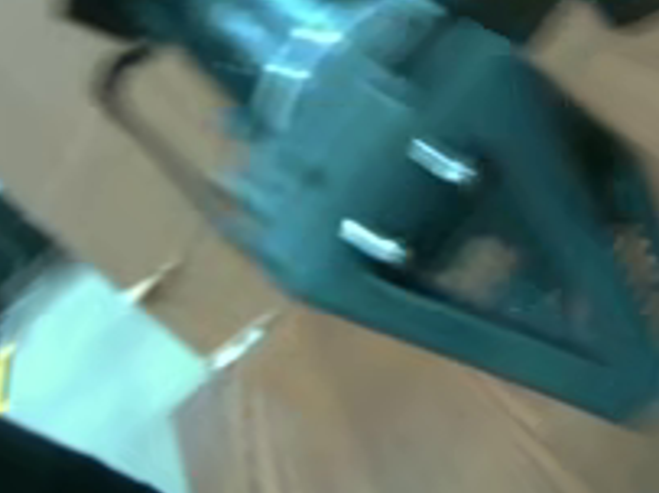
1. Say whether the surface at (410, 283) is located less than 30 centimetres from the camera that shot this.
yes
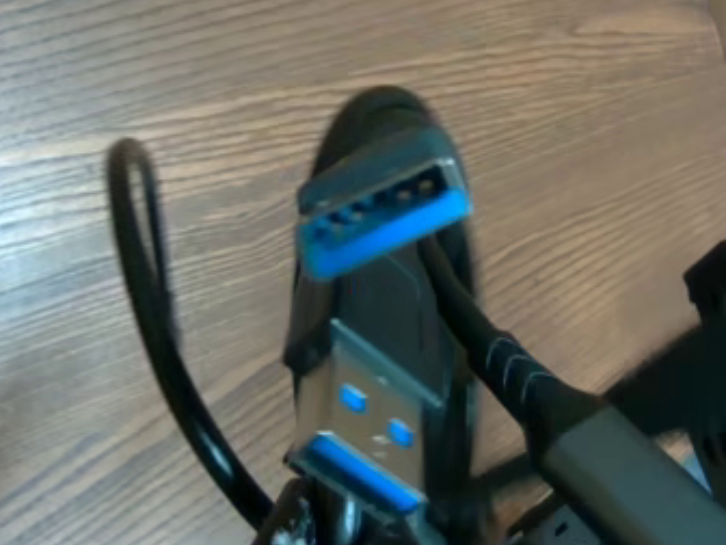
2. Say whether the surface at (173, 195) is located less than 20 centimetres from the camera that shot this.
no
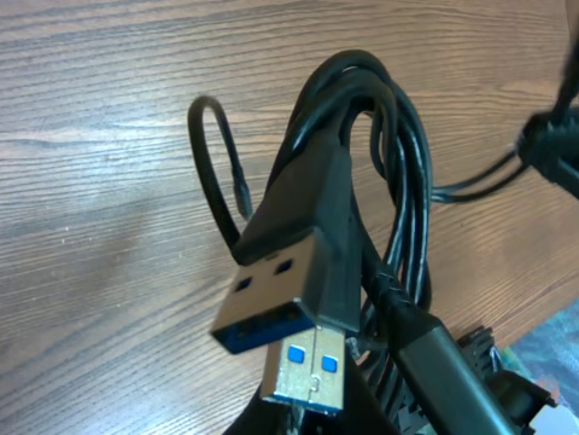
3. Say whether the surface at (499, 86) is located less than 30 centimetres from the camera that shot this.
no
